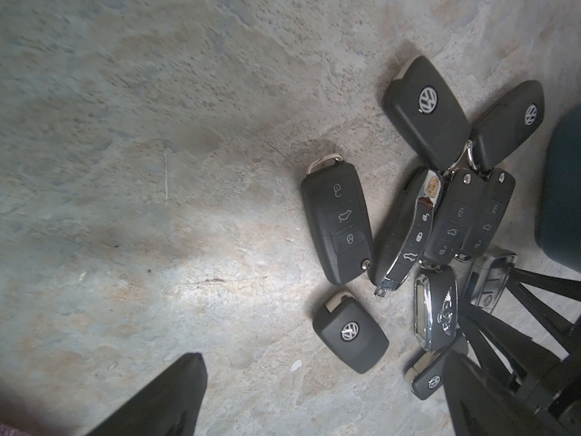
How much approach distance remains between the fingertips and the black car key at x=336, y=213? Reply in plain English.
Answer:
Counting only the direction the gripper points, the black car key at x=336, y=213 is ahead of the jaw tips by 5.9 cm.
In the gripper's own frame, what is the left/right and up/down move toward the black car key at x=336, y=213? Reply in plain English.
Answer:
Aligning the claw with the black car key at x=336, y=213 in the end effector's frame takes 0.6 cm right and 2.8 cm up.
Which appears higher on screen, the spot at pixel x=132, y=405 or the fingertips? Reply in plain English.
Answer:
In the photo, the fingertips appear higher than the spot at pixel x=132, y=405.
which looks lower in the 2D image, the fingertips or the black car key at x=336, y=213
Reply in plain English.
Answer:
In the 2D image, the fingertips appear lower than the black car key at x=336, y=213.
